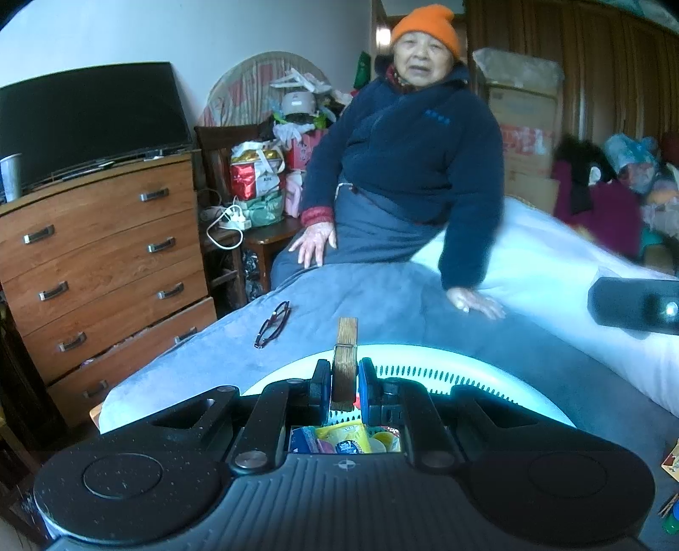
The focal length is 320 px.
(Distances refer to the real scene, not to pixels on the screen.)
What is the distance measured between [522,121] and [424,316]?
1565 millimetres

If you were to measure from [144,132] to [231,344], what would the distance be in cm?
117.1

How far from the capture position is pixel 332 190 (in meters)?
1.004

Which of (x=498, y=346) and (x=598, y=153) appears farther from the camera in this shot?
(x=598, y=153)

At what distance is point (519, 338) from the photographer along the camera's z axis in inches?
25.34

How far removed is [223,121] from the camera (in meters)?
1.623

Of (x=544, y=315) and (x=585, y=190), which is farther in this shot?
(x=585, y=190)

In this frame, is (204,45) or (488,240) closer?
(488,240)

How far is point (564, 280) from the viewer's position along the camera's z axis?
24.26 inches

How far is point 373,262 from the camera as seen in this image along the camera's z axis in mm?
985

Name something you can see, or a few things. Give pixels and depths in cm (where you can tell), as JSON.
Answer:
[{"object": "white slotted basket", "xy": [467, 368], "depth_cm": 37.1}, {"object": "wooden clothespin", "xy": [346, 364]}, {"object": "bed", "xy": [374, 296], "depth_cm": 80.4}]

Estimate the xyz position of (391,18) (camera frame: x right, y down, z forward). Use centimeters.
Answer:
(43.3, -257.1, 223.4)

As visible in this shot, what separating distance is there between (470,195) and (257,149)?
1.193 m

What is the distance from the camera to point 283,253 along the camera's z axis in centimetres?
103.5

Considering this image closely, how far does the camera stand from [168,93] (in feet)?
3.967

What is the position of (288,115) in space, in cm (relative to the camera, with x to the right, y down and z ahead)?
(-37.6, -109.4, 182.5)

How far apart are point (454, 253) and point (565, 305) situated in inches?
13.16

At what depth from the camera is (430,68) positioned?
0.698 m
